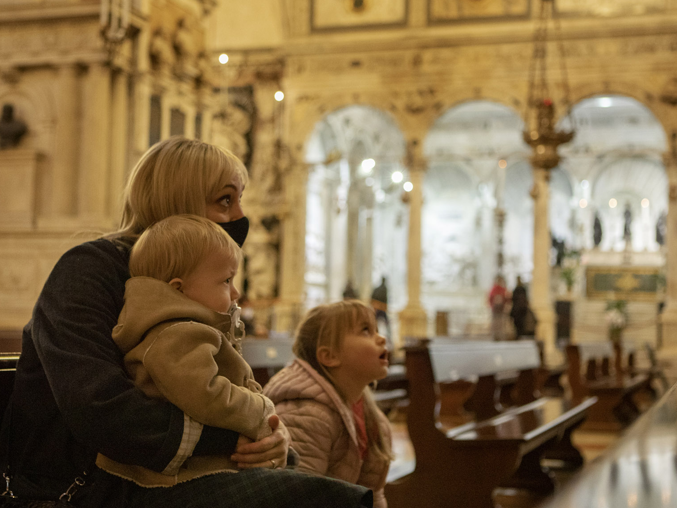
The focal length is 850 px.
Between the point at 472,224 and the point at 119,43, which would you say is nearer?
the point at 119,43

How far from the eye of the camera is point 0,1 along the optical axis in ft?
36.2

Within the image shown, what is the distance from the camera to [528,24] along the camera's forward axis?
19.2 meters

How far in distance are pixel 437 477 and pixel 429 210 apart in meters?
22.3

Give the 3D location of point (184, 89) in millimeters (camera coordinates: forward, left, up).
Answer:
(11486, 2084, 2224)

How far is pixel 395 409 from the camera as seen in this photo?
10.7 metres

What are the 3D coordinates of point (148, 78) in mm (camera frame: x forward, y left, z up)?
(10771, 2406, 2231)

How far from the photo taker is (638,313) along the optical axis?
73.0ft

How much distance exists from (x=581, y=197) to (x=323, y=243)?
7926mm

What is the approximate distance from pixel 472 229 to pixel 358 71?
25.4 ft

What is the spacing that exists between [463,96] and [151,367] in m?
18.3

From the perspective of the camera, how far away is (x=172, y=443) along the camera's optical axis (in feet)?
5.86

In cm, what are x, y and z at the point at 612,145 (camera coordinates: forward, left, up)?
(2437, -793, 313)

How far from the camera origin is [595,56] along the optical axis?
18786mm

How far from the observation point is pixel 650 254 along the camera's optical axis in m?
22.4

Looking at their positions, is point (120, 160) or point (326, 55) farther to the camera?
point (326, 55)

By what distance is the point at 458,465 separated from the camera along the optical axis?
4.55m

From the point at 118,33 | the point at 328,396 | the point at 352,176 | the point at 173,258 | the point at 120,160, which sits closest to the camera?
the point at 173,258

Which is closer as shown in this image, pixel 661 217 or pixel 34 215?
pixel 34 215

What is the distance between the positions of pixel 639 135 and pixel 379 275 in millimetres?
8735

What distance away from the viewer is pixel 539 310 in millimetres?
18931

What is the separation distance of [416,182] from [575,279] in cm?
554

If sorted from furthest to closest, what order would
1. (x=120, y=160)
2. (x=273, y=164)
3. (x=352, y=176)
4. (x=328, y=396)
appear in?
(x=352, y=176) > (x=273, y=164) > (x=120, y=160) > (x=328, y=396)
